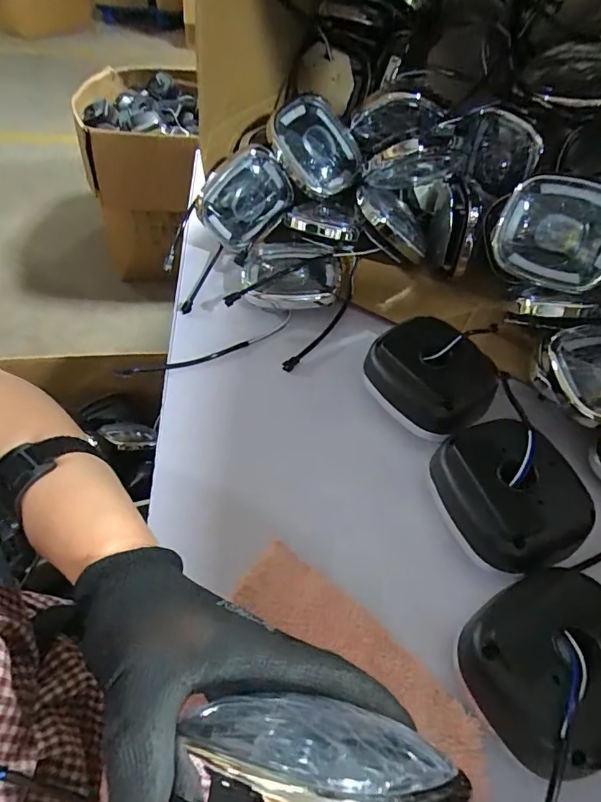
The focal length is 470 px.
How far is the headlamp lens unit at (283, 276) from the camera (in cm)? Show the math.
Edges: (225, 296), (338, 296)
Actual size: about 13.3 cm
Size in pixels = 338 - 225 = 113 px
Depth = focal length * actual size / size in pixels = 470 * 13.3 / 113 = 55.3 cm
